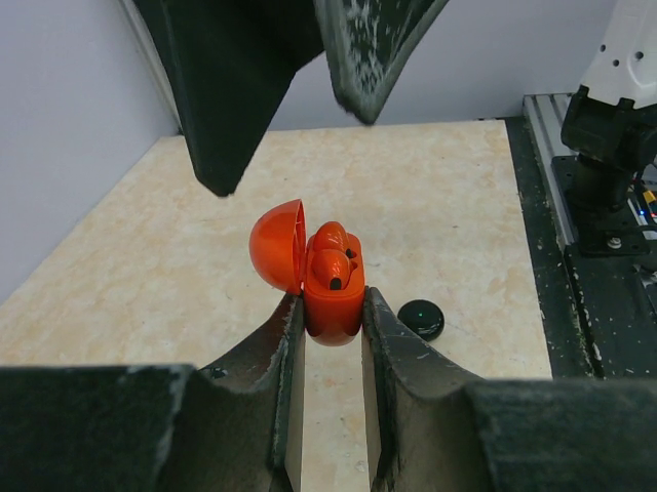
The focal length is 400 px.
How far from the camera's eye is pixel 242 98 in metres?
0.148

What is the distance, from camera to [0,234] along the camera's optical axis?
1.845 ft

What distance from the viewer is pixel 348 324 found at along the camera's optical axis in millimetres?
128

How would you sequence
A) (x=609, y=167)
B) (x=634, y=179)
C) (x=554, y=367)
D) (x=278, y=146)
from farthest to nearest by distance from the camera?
(x=278, y=146), (x=634, y=179), (x=609, y=167), (x=554, y=367)

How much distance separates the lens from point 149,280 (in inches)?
21.55

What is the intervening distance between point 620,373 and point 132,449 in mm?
437

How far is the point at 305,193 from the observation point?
0.636m

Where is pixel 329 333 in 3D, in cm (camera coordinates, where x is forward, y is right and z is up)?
(12.9, -0.2, -2.8)

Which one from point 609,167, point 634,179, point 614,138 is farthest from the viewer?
point 634,179

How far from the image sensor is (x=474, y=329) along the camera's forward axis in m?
0.414

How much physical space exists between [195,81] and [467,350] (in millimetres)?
358

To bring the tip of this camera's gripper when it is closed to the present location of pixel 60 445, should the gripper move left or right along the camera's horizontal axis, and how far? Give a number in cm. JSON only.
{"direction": "left", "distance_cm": 2.2}

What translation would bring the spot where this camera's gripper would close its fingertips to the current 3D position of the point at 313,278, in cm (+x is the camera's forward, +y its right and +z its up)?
(-2.0, -0.7, 0.9)

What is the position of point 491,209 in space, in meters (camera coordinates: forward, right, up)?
(0.539, 0.212, 0.050)

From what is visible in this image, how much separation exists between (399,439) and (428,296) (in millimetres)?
399

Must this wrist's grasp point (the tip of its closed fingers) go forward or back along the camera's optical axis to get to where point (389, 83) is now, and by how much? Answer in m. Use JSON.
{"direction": "back", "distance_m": 0.048}

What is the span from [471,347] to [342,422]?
0.147 metres

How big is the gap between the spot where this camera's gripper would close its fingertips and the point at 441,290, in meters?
0.333

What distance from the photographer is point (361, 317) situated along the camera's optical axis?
0.131 m

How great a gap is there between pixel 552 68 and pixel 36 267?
91.2 centimetres

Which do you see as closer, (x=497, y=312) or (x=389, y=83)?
(x=389, y=83)

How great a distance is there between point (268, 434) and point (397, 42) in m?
0.096

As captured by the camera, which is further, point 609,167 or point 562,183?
point 562,183

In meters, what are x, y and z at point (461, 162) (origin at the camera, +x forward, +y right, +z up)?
(0.629, 0.201, 0.132)

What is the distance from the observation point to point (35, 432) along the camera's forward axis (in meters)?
0.032

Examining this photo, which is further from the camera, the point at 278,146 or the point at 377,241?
the point at 278,146

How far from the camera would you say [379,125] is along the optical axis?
755 mm
